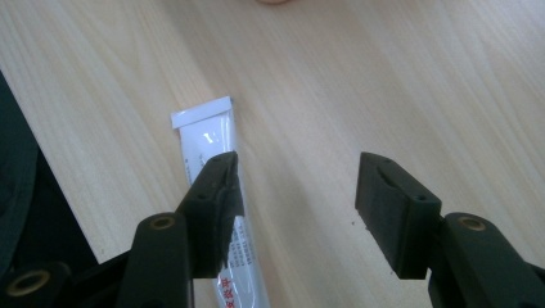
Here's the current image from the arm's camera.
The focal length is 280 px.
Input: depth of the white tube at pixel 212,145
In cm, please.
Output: 14.6
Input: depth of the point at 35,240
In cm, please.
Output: 22.5
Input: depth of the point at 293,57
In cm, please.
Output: 16.4
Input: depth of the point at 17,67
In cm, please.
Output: 15.4
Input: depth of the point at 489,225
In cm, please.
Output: 6.5
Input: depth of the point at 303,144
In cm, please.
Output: 15.6
